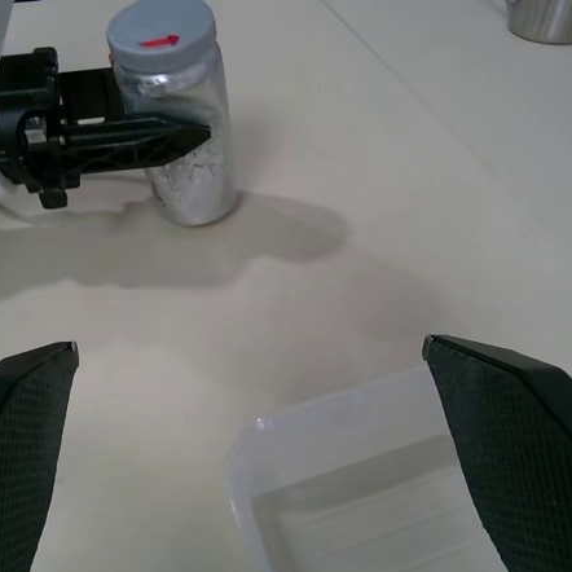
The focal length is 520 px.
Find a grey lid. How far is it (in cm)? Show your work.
Location: (149, 22)
Endpoints: (108, 36), (215, 36)
Span in the image = 215 - 108 = 107 px
True span ≈ 5.1 cm
Distance = focal length × true span / span in the image = 520 × 5.1 / 107 = 24.8 cm
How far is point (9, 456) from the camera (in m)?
0.069
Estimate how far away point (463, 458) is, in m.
0.090
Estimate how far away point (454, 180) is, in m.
0.350
